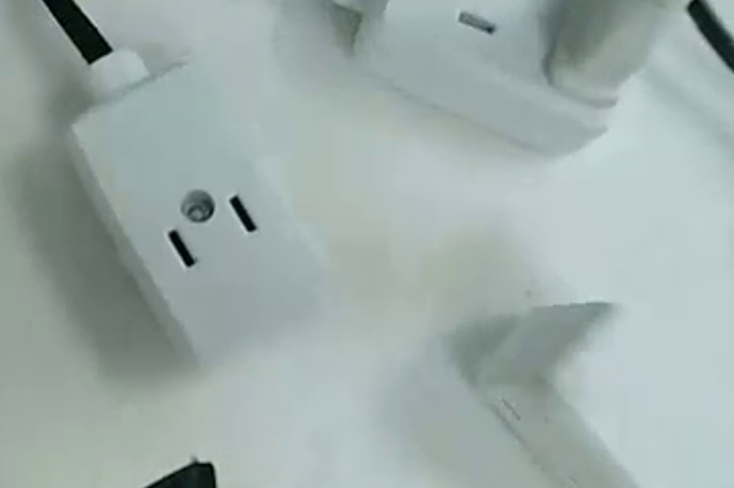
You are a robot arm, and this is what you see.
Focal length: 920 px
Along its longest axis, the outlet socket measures 5.0 centimeters.
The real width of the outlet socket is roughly 2.8 centimeters.
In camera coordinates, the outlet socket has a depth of 15.8 centimeters.
